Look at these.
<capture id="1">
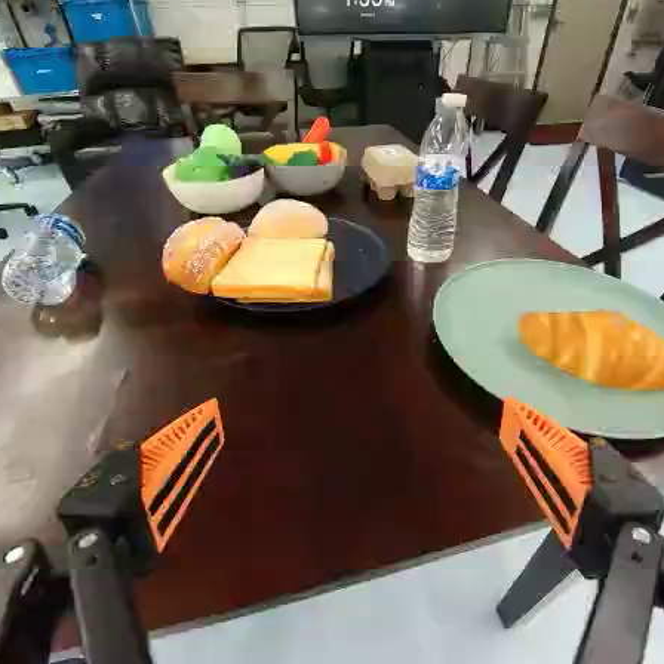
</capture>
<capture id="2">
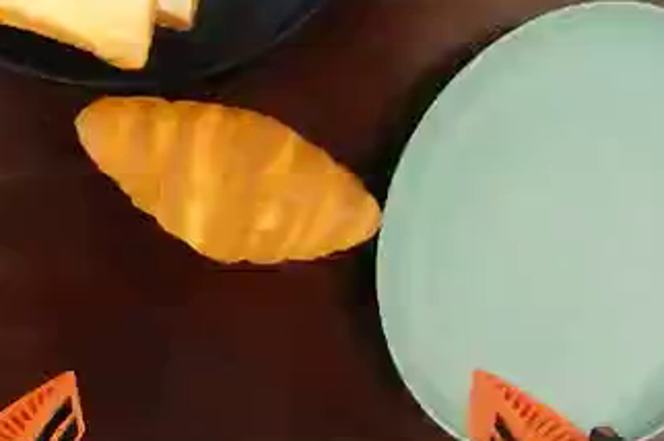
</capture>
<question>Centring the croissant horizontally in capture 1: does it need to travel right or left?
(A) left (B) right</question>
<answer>A</answer>
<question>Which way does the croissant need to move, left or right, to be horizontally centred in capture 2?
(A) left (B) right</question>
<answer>B</answer>
